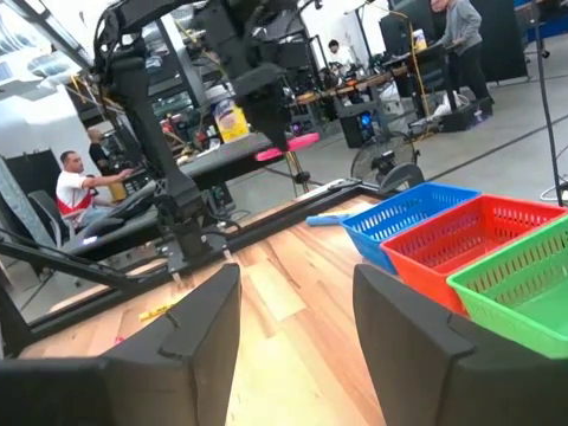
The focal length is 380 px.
the point at (387,189) depth from viewpoint	73.0cm
far object the point at (466,123) vs the point at (230,139)	the point at (466,123)
est. distance the point at (387,189) to the point at (447,107)	464.2cm
depth reading for the point at (447,188)	54.2cm
depth reading for the point at (447,107)	481.2cm
